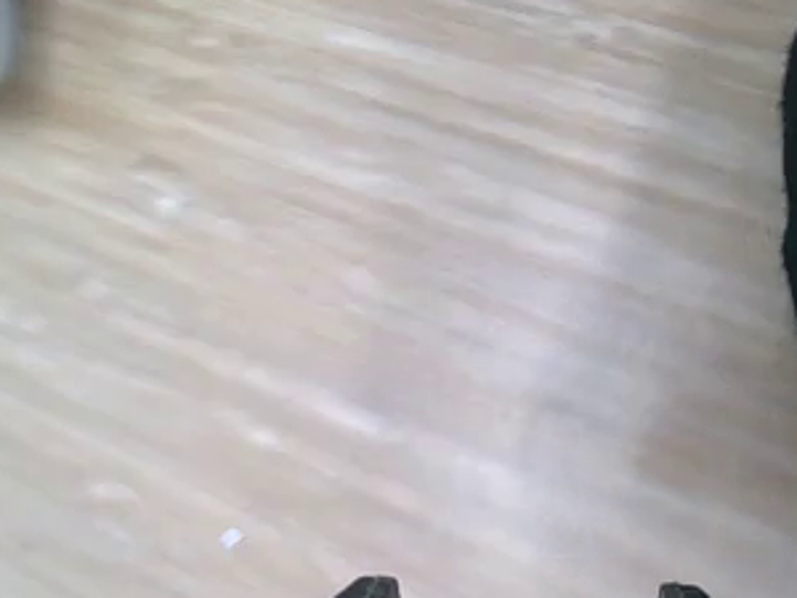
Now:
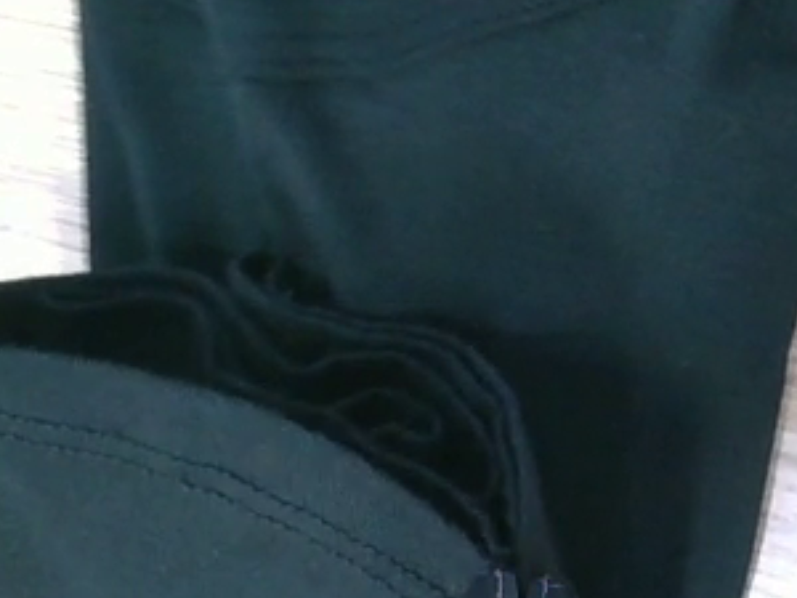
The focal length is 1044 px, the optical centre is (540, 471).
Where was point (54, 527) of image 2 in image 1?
out of view
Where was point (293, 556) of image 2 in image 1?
out of view
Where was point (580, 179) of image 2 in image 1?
out of view
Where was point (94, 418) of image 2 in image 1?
out of view
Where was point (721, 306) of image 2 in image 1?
out of view
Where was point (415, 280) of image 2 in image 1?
out of view
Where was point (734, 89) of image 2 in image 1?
out of view
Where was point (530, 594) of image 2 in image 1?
on the gripper
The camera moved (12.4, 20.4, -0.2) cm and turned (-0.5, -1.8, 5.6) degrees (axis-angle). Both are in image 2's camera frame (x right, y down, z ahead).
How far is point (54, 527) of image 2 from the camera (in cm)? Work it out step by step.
In image 1: out of view, so can't triangulate
Estimated depth ≈ 19.7 cm
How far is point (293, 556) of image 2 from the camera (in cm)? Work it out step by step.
In image 1: out of view, so can't triangulate
Estimated depth ≈ 18.0 cm
